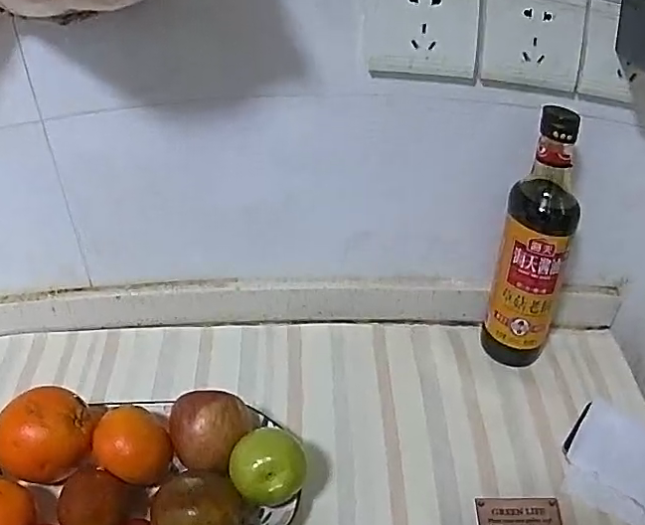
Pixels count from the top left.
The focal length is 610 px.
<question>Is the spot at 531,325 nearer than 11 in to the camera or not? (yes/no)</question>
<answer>no</answer>
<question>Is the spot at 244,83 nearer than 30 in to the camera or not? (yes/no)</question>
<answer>yes</answer>
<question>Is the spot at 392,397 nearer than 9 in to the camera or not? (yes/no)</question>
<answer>no</answer>
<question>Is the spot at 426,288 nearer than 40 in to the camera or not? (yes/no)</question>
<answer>yes</answer>
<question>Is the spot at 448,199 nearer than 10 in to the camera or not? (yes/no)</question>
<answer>no</answer>
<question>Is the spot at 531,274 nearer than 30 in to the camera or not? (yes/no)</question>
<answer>yes</answer>
